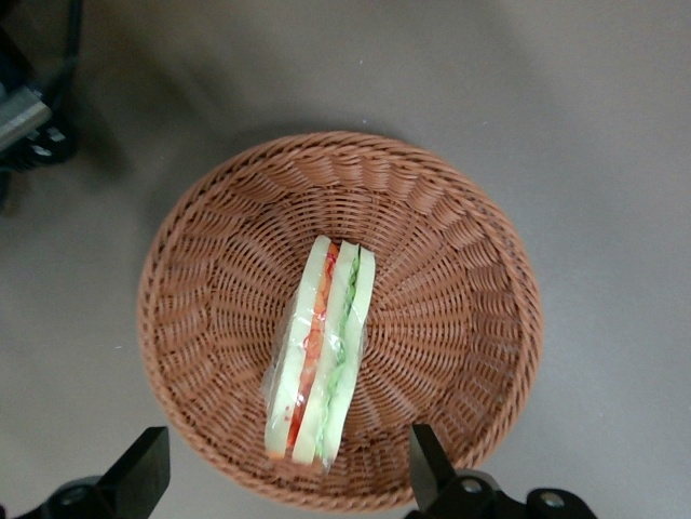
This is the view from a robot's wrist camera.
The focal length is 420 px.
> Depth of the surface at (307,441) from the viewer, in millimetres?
Approx. 242 mm.
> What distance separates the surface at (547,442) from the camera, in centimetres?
Approx. 36.9 cm.
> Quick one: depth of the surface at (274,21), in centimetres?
Approx. 30.2 cm.
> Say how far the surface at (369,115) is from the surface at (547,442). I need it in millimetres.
Approx. 319 mm.
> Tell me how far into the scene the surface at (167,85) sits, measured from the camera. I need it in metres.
Approx. 0.316 m.
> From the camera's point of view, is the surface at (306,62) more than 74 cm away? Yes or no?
No.
